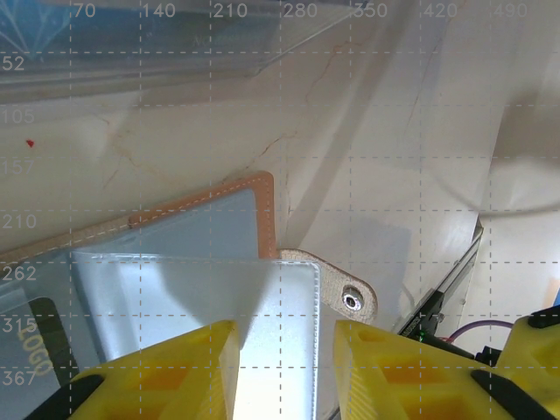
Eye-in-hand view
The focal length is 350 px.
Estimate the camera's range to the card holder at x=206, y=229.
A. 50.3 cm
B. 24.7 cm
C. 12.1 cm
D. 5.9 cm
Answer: C. 12.1 cm
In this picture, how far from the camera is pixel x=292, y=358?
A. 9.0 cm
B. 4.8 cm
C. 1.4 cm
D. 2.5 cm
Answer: A. 9.0 cm
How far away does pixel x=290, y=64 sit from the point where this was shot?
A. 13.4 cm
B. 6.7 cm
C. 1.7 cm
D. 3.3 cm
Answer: A. 13.4 cm
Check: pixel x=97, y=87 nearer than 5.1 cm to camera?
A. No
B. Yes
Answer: A. No
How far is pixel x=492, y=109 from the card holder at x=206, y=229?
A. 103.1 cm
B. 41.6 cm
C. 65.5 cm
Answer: B. 41.6 cm
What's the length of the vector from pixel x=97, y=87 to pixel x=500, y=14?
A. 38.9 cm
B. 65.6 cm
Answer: A. 38.9 cm
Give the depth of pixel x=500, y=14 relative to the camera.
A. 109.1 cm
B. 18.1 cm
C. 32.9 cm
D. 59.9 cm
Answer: C. 32.9 cm
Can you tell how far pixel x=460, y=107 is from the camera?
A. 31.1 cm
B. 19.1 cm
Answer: A. 31.1 cm
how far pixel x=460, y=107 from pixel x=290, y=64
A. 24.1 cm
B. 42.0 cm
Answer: A. 24.1 cm
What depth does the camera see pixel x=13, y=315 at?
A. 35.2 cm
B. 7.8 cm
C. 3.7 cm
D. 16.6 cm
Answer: B. 7.8 cm
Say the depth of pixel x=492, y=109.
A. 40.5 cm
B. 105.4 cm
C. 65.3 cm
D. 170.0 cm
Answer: A. 40.5 cm
